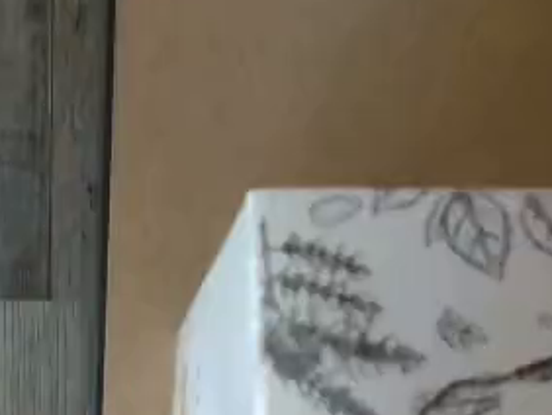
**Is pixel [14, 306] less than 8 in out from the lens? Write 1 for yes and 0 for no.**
0

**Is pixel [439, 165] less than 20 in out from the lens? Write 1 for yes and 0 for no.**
1

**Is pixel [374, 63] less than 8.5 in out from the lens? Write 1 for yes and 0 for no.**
0

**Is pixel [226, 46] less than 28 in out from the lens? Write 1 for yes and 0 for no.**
1

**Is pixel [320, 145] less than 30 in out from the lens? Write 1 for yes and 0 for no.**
1

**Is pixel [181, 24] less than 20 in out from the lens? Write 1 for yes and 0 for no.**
1

